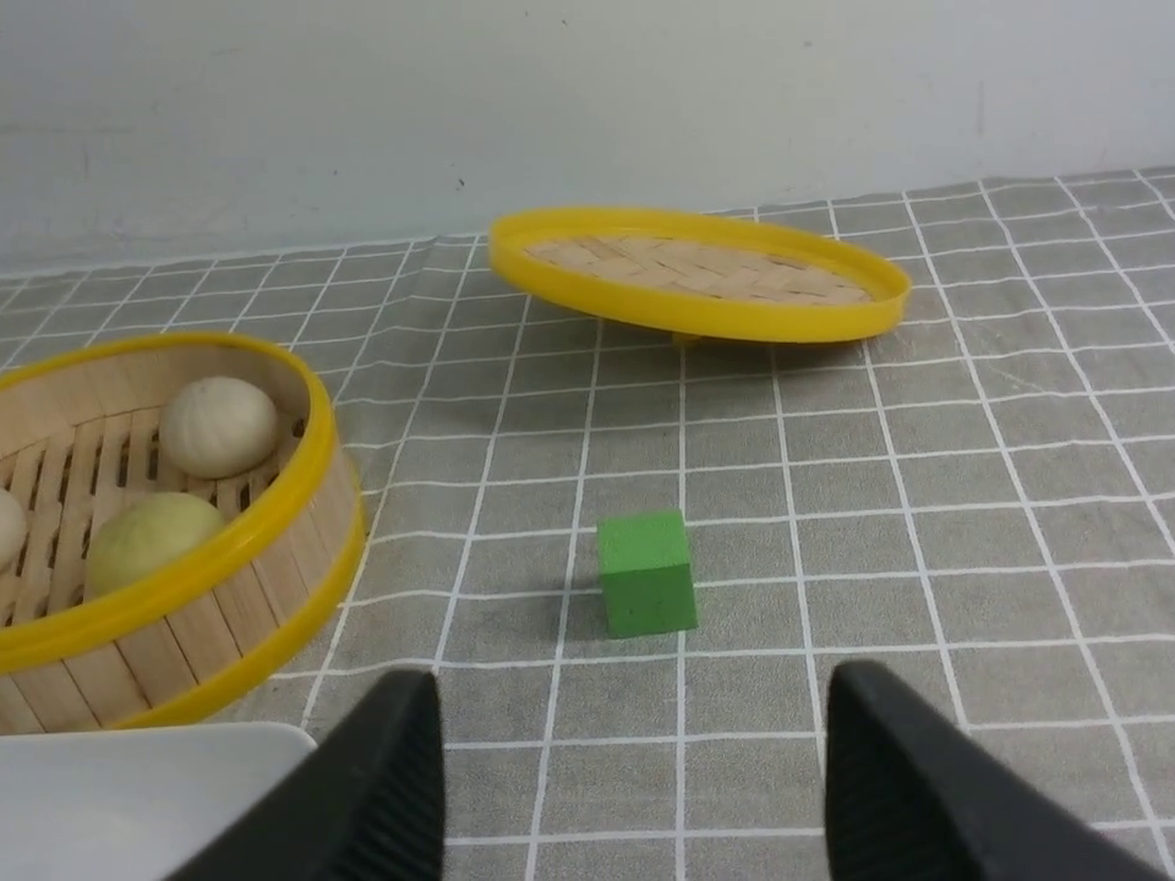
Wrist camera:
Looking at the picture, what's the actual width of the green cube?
34 millimetres

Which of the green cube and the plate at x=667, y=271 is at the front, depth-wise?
the green cube

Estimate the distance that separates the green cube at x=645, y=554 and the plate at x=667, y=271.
258 millimetres

